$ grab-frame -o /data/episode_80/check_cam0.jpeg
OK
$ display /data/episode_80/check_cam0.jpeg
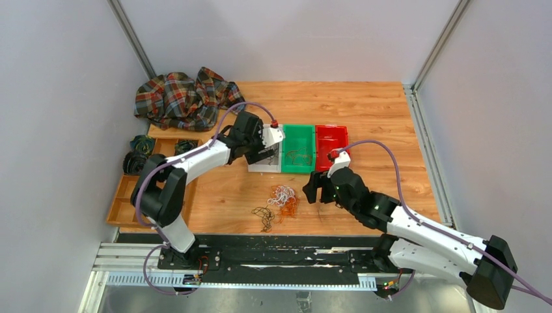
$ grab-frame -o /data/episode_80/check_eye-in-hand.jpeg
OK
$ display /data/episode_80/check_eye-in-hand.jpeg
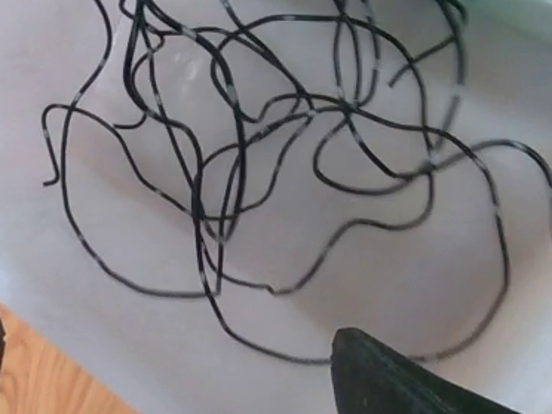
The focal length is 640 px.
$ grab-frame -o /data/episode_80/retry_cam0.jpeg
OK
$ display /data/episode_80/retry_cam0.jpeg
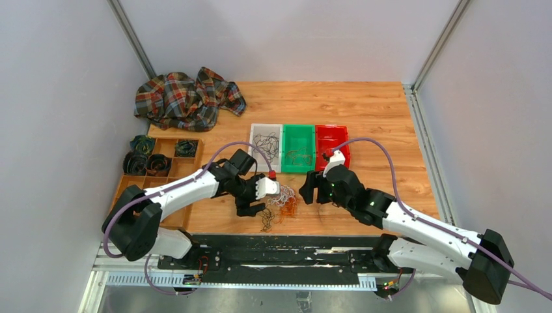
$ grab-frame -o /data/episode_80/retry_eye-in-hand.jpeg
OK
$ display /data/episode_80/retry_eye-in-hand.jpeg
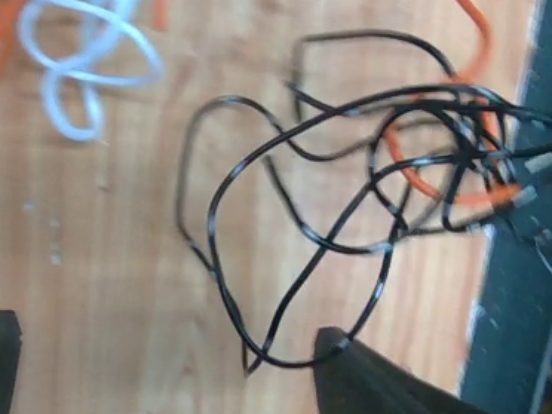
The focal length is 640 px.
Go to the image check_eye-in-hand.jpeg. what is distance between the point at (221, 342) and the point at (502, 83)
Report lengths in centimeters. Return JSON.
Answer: {"estimate_cm": 9.8}
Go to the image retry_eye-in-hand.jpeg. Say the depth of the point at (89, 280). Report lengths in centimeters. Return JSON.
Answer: {"estimate_cm": 16.6}
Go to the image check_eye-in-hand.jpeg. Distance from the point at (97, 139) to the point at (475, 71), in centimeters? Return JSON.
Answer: {"estimate_cm": 11.7}
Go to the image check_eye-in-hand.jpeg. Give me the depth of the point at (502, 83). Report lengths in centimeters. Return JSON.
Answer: {"estimate_cm": 17.7}
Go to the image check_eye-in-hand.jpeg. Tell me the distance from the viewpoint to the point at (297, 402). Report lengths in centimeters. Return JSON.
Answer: {"estimate_cm": 16.1}
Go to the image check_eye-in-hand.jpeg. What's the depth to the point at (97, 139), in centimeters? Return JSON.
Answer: {"estimate_cm": 21.3}
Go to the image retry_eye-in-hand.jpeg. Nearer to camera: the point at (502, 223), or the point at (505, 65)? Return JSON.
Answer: {"estimate": "point at (505, 65)"}
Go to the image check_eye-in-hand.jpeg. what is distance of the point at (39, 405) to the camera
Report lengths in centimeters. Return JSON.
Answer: {"estimate_cm": 25.6}
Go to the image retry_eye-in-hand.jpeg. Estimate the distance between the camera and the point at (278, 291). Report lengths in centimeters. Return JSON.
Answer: {"estimate_cm": 17.8}
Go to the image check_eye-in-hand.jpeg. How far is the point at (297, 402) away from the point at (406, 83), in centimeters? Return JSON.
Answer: {"estimate_cm": 9.0}
